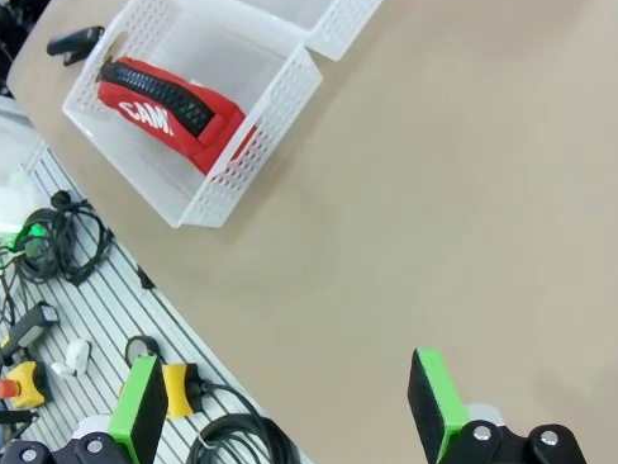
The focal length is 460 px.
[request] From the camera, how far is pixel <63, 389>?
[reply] 73.7 cm.
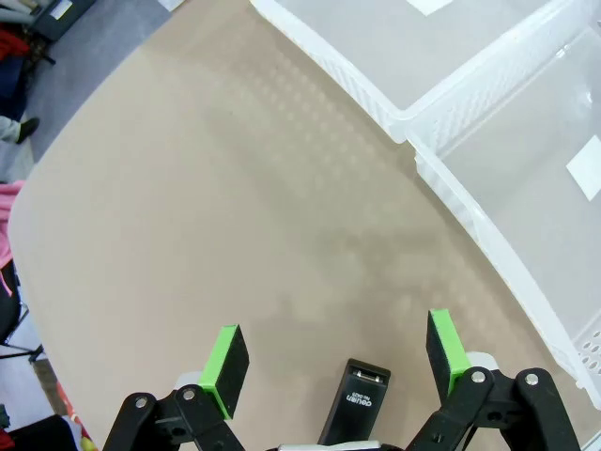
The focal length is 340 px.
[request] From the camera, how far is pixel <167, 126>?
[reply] 29.6 cm.
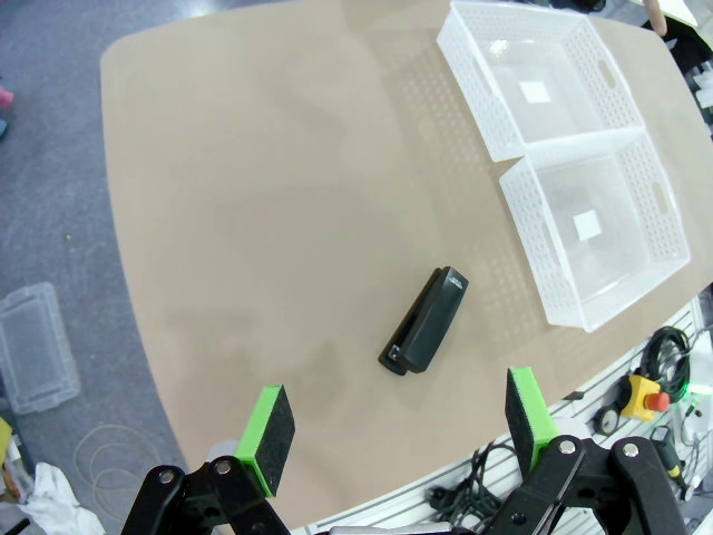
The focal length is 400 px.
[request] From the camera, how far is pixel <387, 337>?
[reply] 41.2 cm.
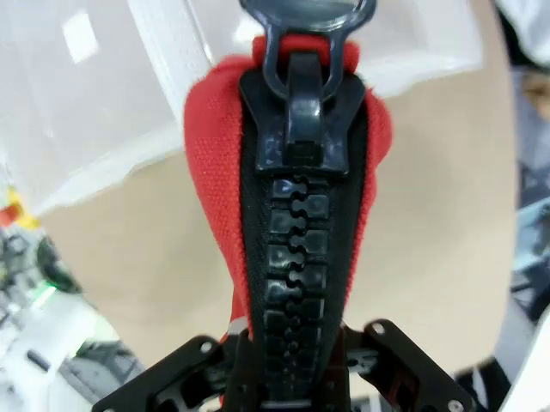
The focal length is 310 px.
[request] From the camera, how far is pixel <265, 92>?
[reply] 7.2 cm.
